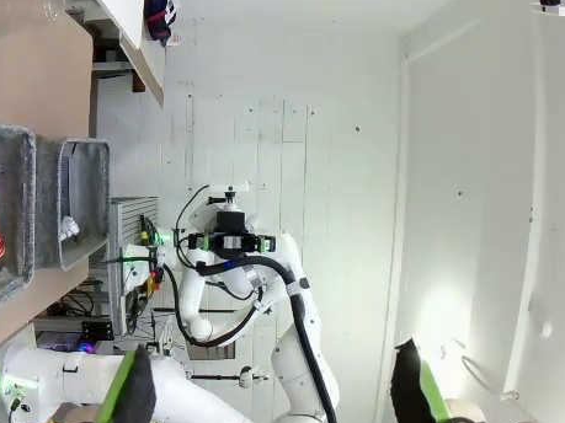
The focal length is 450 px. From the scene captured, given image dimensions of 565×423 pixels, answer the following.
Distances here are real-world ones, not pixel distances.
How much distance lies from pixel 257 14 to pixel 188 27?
0.57 m

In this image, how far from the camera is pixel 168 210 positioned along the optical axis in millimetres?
3448

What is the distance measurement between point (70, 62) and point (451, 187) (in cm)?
251.8

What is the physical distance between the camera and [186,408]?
0.77 meters

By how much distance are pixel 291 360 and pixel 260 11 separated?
2.95 metres

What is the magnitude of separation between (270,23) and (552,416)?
327.7 cm

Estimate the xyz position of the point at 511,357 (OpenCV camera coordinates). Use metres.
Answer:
(1.171, 0.712, 1.972)

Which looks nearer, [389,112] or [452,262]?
[452,262]

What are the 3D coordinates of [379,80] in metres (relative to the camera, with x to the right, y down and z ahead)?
(0.814, -1.089, 3.555)

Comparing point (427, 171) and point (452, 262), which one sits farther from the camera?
point (427, 171)

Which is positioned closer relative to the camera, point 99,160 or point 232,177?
point 99,160

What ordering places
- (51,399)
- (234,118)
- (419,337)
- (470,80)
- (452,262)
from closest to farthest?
1. (51,399)
2. (470,80)
3. (452,262)
4. (419,337)
5. (234,118)

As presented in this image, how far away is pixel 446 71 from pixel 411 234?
1291mm

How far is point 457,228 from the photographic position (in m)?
2.71

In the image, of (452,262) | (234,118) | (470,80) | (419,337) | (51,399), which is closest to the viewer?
(51,399)

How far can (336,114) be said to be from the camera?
3.55m

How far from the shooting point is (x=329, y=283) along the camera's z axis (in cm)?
368.6

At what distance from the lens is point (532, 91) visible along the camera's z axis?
6.292 ft

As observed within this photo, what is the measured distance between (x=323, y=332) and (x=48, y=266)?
3304 millimetres

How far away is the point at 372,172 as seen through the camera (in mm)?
3633

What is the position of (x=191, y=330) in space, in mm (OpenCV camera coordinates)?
(-391, 513, 1856)

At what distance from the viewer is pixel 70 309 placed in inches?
80.04

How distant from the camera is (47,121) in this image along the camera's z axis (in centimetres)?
75.4
